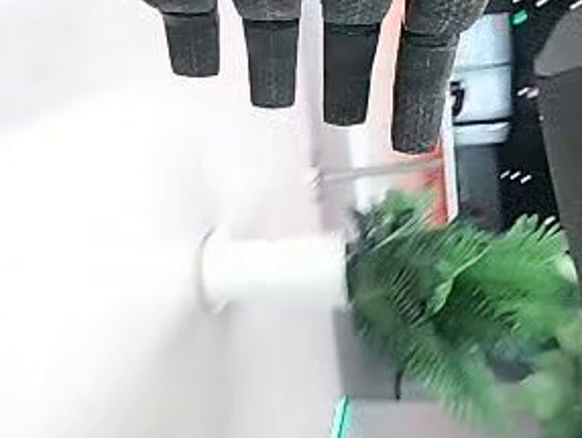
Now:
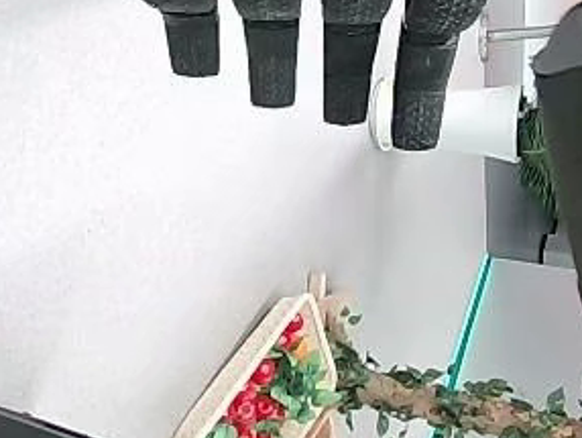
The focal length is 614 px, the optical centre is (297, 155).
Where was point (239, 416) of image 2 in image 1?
out of view
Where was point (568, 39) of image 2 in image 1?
on the gripper
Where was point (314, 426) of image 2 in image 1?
out of view
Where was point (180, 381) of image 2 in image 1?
out of view
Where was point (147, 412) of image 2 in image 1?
out of view
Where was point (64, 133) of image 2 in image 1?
out of view
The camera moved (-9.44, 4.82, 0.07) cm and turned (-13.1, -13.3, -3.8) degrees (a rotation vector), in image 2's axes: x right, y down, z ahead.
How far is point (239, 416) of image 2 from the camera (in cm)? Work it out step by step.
Match in image 1: out of view, so can't triangulate
Estimated depth ~ 115.7 cm
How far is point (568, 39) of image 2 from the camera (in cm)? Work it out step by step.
Match in image 1: it moves with the camera, so can't triangulate
Estimated depth ~ 6.9 cm
